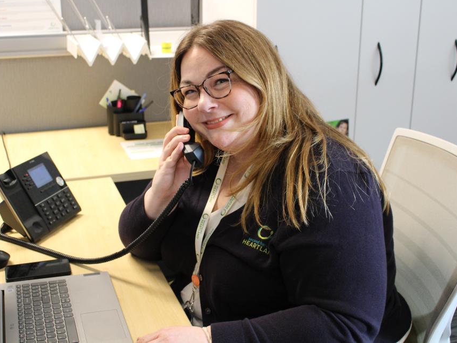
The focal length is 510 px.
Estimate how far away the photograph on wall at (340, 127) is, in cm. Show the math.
Edges: (328, 122), (349, 122)
Real span across the line of sight ~ 9.3 cm
Span in the image = 349 - 328 = 21 px
Distance = focal length * real span / span in the image = 510 * 9.3 / 21 = 225.9 cm
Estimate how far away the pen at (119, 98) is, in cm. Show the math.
Edges: (118, 88), (119, 108)
Real span across the line of sight ~ 8.5 cm
Span in the image = sqrt((119 - 118)**2 + (108 - 88)**2) = 20 px
Distance = focal length * real span / span in the image = 510 * 8.5 / 20 = 216.8 cm
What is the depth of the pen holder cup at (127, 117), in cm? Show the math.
Edges: (107, 118), (145, 122)
Real span across the line of sight ~ 15.9 cm
Span in the image = sqrt((145 - 107)**2 + (122 - 118)**2) = 38 px
Distance = focal length * real span / span in the image = 510 * 15.9 / 38 = 213.4 cm
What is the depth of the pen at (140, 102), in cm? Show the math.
Edges: (145, 93), (136, 111)
Real span across the line of sight ~ 8.9 cm
Span in the image = sqrt((145 - 136)**2 + (111 - 93)**2) = 20 px
Distance = focal length * real span / span in the image = 510 * 8.9 / 20 = 226.9 cm
